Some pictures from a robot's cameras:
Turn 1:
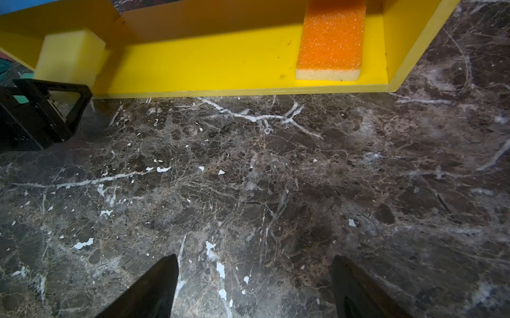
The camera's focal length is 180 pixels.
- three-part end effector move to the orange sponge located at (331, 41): right by 9cm / up by 11cm / forward by 18cm
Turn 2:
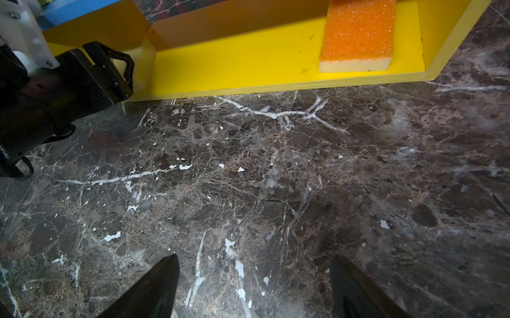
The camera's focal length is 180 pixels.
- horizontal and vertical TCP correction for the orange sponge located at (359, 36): right by 12cm / up by 12cm
